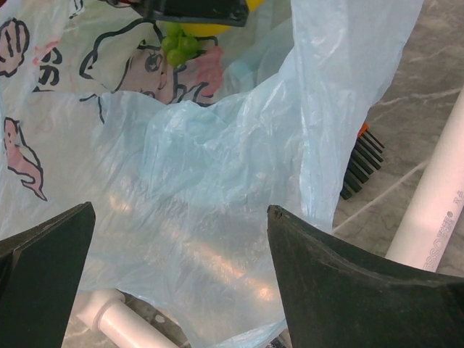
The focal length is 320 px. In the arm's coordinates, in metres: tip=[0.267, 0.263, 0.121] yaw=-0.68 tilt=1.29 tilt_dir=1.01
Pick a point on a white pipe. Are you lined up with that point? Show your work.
White pipe: pixel (449, 188)
Spot straight below the gripper: (220, 240)
Offset right in the picture ≈ 0.138 m
Offset up in the picture ≈ 0.023 m
Picture right, in the arm's axes = (cos(yaw), sin(yaw)) = (cos(-0.68), sin(-0.68)) = (0.778, -0.629)
Picture up, in the arm's axes = (-sin(yaw), cos(yaw)) = (0.629, 0.778)
Move = offset right × picture right + offset up × picture up = 0.138 × (0.778, -0.629) + 0.023 × (0.629, 0.778) = (0.122, -0.069) m
Target = tip + move = (0.267, 0.263) + (0.122, -0.069) = (0.389, 0.194) m
Distance to move = √(0.122² + (-0.069)²) = 0.140 m
Lined up (within 0.02 m)? 0.140 ≥ 0.02, so no
